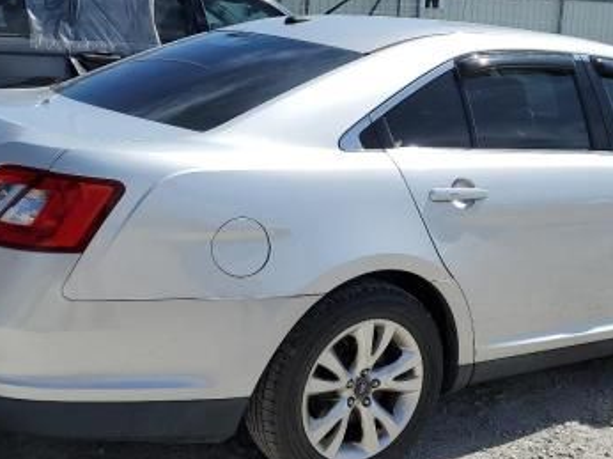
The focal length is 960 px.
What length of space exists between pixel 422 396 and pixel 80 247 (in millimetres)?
1388

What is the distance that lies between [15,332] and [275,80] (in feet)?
4.18

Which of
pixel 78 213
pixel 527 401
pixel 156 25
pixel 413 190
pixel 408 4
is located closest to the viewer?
pixel 78 213

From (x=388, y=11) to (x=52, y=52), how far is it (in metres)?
10.1

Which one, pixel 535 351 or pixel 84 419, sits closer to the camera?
pixel 84 419

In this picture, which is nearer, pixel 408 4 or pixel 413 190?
pixel 413 190

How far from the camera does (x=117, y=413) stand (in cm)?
291

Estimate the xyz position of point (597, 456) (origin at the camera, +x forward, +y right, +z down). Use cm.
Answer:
(376, 117, 91)

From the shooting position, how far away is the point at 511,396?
14.2 feet

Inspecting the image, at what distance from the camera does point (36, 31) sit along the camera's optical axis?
7.02 m

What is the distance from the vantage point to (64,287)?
2.77 m

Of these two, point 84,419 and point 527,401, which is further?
point 527,401

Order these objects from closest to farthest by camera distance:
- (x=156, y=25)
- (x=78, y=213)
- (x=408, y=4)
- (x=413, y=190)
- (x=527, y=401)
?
(x=78, y=213) → (x=413, y=190) → (x=527, y=401) → (x=156, y=25) → (x=408, y=4)

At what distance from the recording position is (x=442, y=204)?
336 cm

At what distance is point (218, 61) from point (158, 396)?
4.70ft

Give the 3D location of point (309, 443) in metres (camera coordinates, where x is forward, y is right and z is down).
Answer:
(3.22, 0.01, 0.72)

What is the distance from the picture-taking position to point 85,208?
278 cm

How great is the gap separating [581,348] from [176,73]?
1994 millimetres

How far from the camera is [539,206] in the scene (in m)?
3.61

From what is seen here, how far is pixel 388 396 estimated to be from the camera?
3446 mm

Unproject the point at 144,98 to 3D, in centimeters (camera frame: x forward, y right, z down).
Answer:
(357, -59, -48)

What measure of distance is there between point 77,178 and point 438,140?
4.41ft

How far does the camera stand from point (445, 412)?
13.5ft
